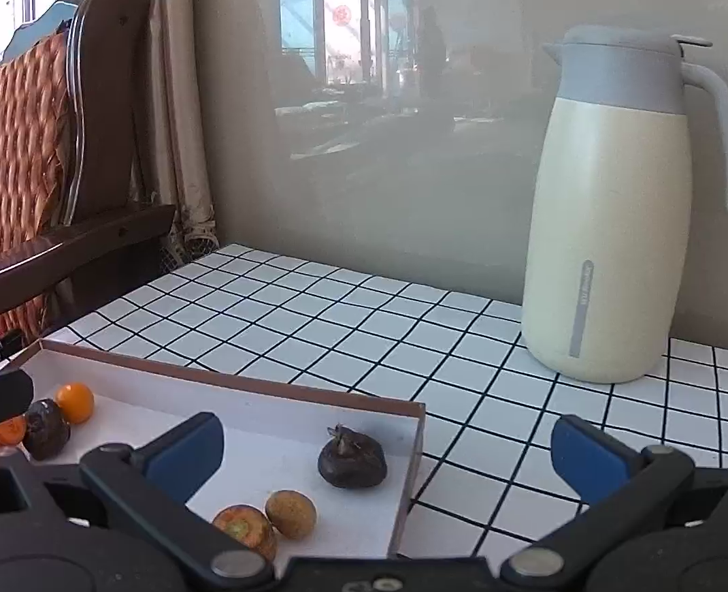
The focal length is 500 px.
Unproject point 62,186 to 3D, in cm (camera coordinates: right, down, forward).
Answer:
(-41.7, -15.0, 60.1)

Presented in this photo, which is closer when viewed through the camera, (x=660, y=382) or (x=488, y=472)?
(x=488, y=472)

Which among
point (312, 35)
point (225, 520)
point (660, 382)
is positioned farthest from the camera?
point (312, 35)

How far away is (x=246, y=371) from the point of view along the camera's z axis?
422mm

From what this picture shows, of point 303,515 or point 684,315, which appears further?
point 684,315

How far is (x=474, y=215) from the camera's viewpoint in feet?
1.751

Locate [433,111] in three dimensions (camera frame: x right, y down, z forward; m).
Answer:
(0.072, -0.197, 0.516)

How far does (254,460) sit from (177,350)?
0.584 feet

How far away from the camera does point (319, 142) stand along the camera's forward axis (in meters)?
0.608

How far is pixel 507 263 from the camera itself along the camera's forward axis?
0.533 meters

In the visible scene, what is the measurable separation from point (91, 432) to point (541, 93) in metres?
0.496

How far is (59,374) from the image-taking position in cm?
38.5

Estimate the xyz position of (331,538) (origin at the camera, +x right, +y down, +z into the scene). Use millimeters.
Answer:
(-19, 135, 261)

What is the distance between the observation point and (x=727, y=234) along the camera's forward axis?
0.390 m

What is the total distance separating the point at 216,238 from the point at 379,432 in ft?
1.761

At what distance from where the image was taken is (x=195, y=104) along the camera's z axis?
66.3cm

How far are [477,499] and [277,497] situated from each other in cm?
11.9

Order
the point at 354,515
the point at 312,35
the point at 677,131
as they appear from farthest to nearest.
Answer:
the point at 312,35 > the point at 677,131 > the point at 354,515

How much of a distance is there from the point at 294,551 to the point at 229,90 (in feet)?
1.979

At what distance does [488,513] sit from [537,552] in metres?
0.242

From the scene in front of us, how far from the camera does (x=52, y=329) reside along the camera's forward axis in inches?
24.17

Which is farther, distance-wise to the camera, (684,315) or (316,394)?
(684,315)

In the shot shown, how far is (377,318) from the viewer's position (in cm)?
49.9
